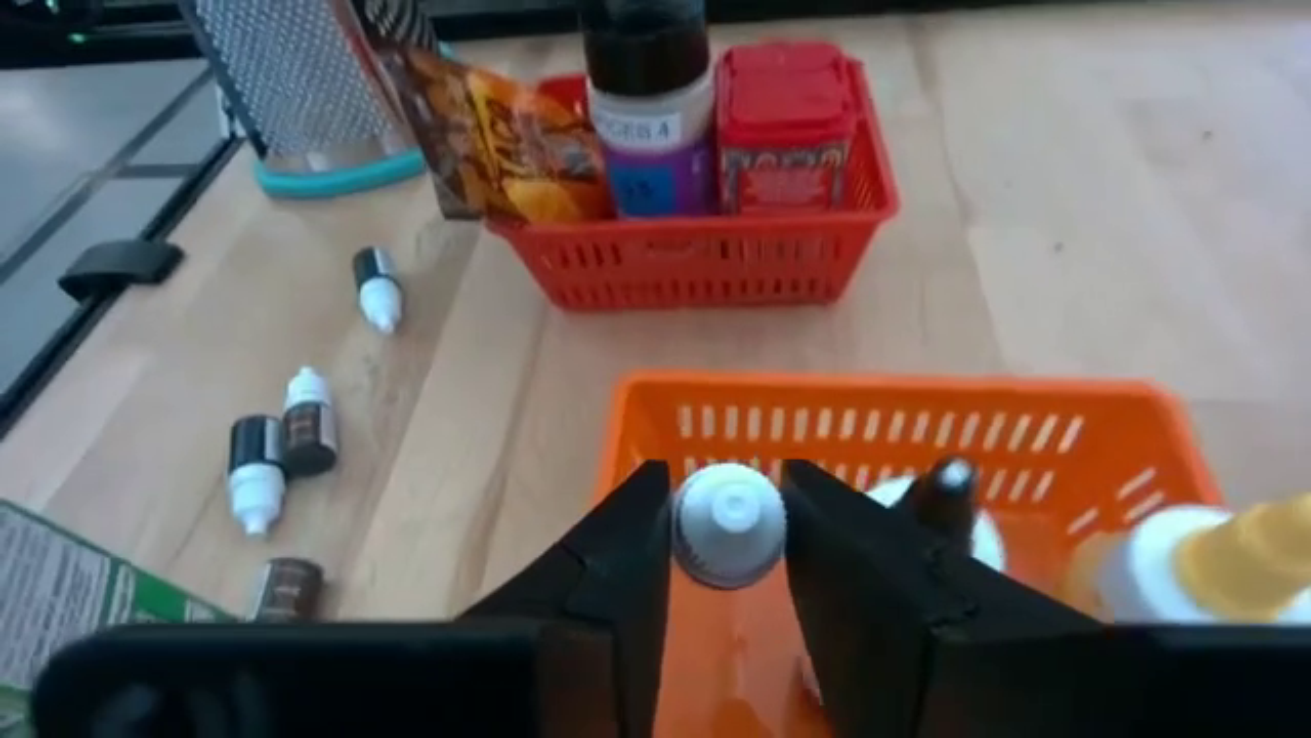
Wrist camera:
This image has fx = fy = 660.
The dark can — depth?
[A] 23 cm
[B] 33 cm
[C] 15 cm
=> A
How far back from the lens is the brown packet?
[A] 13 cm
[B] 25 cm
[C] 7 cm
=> B
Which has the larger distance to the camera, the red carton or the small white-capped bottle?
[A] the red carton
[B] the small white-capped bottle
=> A
